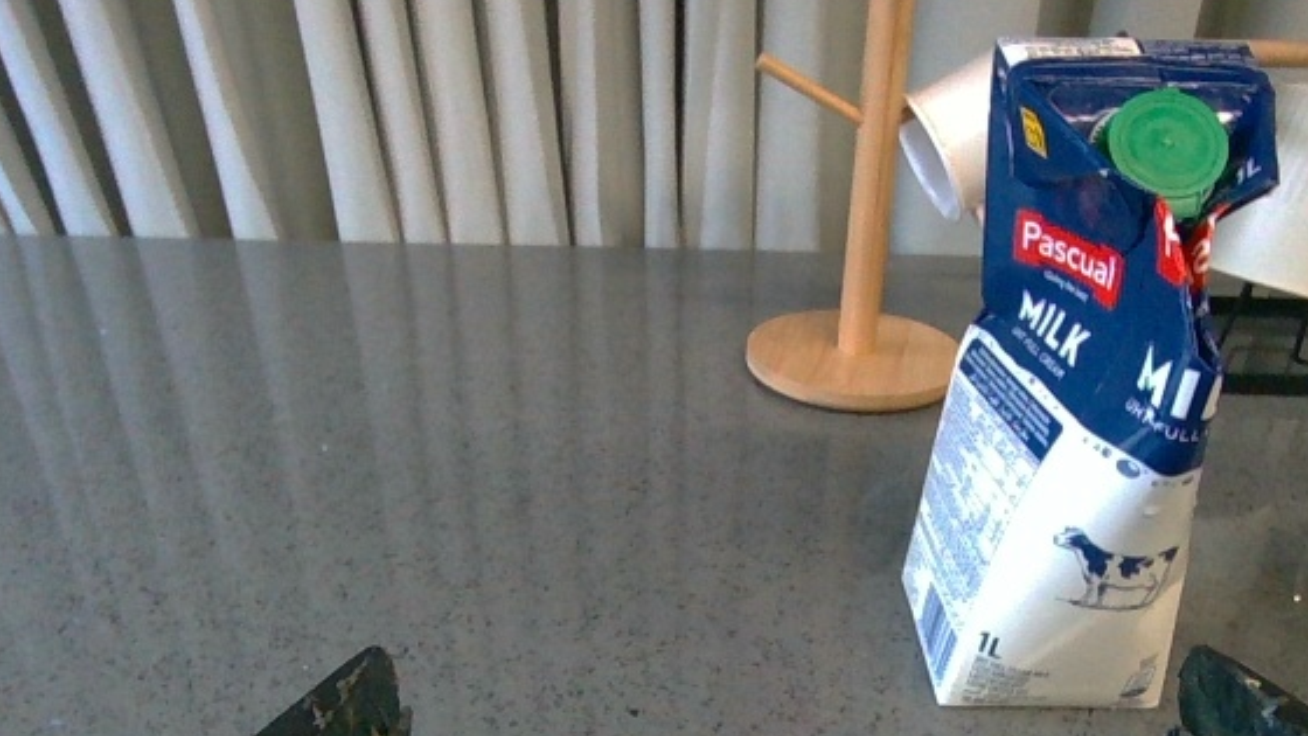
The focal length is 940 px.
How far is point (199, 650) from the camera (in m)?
0.325
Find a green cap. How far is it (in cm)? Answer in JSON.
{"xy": [1164, 136], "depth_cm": 22.9}
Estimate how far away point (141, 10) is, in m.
0.696
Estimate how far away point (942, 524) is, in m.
0.323
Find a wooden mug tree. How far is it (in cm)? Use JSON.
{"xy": [853, 358], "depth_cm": 53.8}
